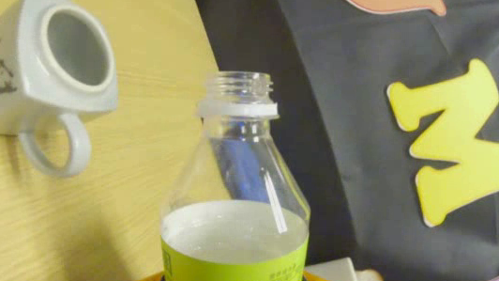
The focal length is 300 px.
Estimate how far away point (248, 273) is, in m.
0.095
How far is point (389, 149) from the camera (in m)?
0.599
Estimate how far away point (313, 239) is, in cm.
62.4
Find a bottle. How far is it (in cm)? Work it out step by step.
Location: (234, 210)
Edges: (161, 233), (308, 233)
Apparent size = 308 - 161 = 147 px
Actual size ≈ 5.5 cm
Depth = focal length × actual size / apparent size = 300 × 5.5 / 147 = 11.2 cm
